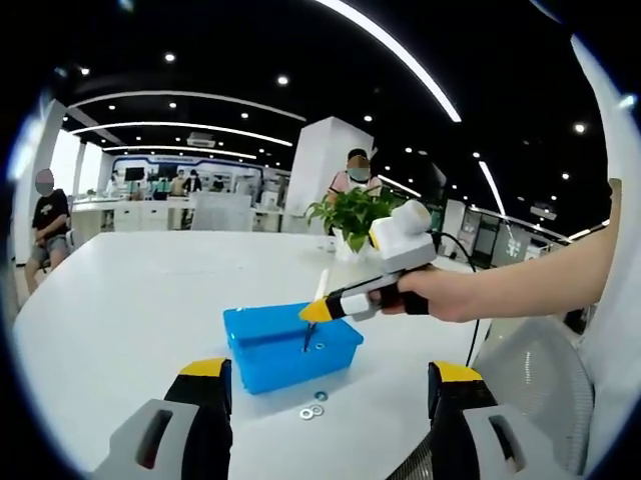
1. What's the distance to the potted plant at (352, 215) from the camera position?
approximately 0.774 m
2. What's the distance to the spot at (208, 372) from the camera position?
approximately 0.079 m
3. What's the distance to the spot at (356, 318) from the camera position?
approximately 0.250 m
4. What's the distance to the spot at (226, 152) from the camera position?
approximately 4.165 m
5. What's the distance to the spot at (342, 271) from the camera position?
approximately 0.743 m
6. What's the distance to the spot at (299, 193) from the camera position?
approximately 3.276 m
